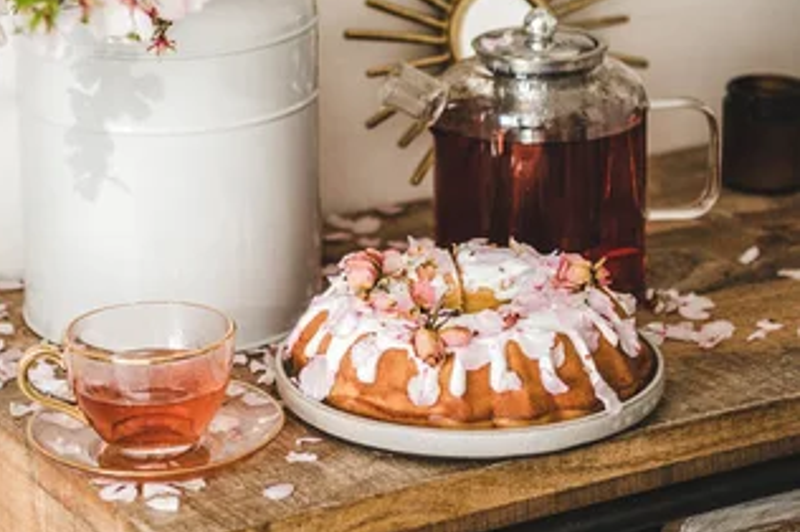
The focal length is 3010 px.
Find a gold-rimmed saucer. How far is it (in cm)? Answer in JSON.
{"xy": [206, 457], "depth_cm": 174.6}
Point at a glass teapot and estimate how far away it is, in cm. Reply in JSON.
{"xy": [545, 145], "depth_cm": 191.8}
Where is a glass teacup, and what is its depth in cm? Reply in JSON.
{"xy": [140, 373], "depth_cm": 171.6}
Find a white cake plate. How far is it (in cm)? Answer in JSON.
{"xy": [474, 434], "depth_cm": 172.2}
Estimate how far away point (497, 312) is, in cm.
176.1
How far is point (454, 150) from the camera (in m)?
1.955
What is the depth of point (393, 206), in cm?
223.7
